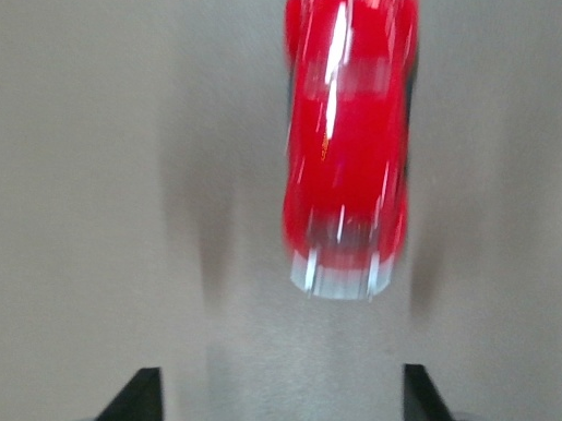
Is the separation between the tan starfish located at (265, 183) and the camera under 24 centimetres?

Tan starfish not visible.

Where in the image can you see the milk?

Not visible.

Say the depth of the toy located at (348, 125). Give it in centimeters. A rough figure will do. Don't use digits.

Twelve centimetres.

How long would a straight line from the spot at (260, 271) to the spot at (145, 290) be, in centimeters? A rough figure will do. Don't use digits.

Five centimetres.

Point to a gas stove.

Gas stove not found.

